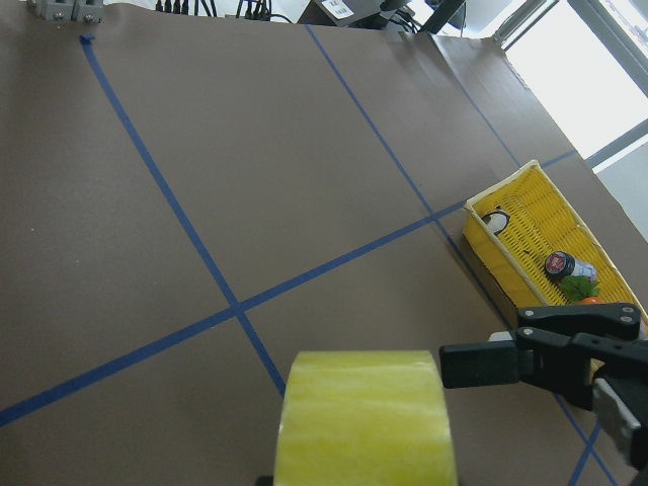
Prompt: What distance separates point x=222, y=110 from the camera in inches? Reply in plain English.
Response: Close to 23.2 inches.

Prompt: How far away from the viewer does point x=24, y=270 sit in inches? Reply in plain English.
Response: Roughly 14.7 inches from the viewpoint.

Prompt: Point x=45, y=375: less than 6 inches from camera?
Response: no

